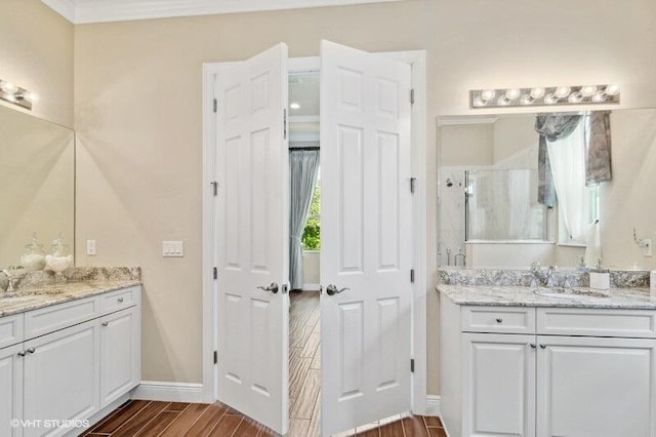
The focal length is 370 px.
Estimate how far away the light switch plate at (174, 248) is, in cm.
280.1
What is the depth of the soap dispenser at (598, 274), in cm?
232.8
